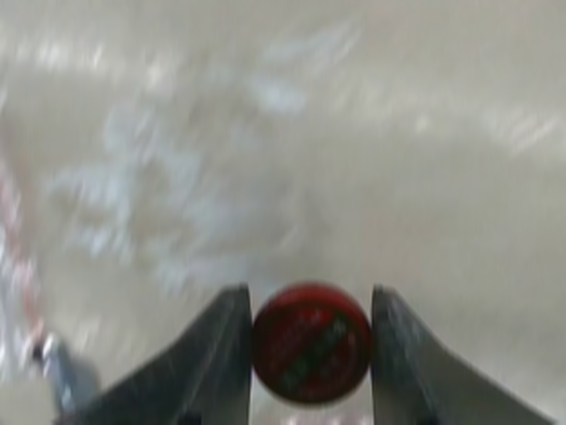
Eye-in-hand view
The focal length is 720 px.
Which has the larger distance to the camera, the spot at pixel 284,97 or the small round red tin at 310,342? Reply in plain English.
Of the spot at pixel 284,97 and the small round red tin at 310,342, the one farther from the camera is the spot at pixel 284,97.

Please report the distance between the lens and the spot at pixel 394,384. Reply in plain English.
The camera sees the spot at pixel 394,384 at a depth of 100 mm.

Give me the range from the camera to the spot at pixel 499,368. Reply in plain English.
The distance between the camera and the spot at pixel 499,368 comes out to 236 mm.

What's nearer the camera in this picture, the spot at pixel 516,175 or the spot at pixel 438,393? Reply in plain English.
From the camera's viewpoint, the closer of the spot at pixel 516,175 and the spot at pixel 438,393 is the spot at pixel 438,393.

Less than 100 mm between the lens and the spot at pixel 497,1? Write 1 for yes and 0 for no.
0

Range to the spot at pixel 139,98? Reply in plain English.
The scene depth at the spot at pixel 139,98 is 239 mm.

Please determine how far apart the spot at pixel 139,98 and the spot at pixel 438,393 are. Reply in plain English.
The spot at pixel 139,98 and the spot at pixel 438,393 sit about 176 mm from each other.

